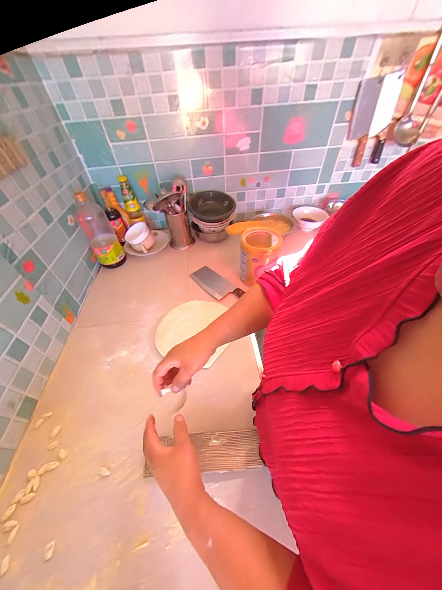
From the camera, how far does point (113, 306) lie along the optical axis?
0.714 metres

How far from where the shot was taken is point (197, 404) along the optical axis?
48.7 cm

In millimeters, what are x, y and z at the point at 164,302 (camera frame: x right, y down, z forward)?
(-201, 27, 713)

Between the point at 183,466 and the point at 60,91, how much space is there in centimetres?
119.5

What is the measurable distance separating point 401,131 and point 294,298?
37.53 inches

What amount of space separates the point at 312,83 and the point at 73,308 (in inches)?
41.41

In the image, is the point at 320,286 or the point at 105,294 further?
the point at 105,294

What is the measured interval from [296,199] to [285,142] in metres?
0.253

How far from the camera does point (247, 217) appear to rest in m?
0.996

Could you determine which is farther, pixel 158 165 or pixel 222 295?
pixel 158 165

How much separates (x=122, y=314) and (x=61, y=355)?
0.656 feet

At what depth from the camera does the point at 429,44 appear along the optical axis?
2.043 ft

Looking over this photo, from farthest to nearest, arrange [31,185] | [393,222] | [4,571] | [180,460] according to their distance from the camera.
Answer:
[31,185] → [4,571] → [180,460] → [393,222]

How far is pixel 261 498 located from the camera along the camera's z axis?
0.376 m

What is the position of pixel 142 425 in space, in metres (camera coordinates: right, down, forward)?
(-0.185, 0.305, 0.472)

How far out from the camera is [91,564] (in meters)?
0.339

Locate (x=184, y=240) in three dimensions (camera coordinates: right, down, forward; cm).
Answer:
(-16.8, -25.1, 93.5)

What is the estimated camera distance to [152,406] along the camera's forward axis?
1.631 feet

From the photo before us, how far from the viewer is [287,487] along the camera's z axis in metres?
0.197

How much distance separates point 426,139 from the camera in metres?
0.808

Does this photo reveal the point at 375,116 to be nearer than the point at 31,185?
No

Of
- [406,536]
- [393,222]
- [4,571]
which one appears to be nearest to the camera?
[406,536]

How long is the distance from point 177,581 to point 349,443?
415mm
